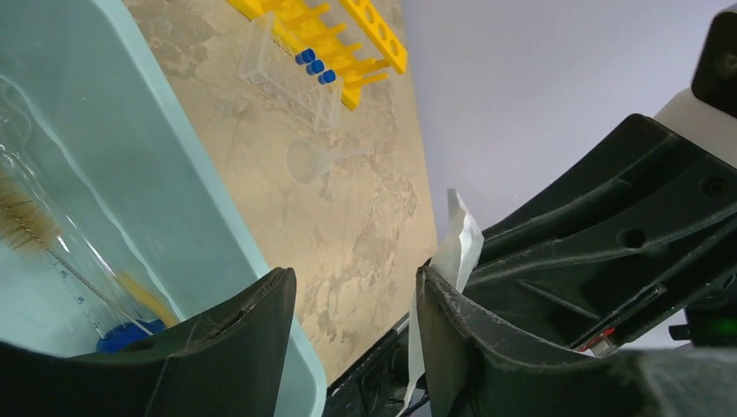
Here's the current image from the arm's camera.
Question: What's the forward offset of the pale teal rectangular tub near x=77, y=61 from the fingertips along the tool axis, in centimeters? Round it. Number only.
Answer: 10

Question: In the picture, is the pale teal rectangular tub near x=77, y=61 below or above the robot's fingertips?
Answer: above

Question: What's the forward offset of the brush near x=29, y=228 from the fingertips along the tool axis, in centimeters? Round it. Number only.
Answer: 6

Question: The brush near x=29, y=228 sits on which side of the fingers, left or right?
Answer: left

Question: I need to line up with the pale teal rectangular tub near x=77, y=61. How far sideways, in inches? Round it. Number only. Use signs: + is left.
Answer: 5

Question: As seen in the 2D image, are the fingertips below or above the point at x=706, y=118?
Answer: below

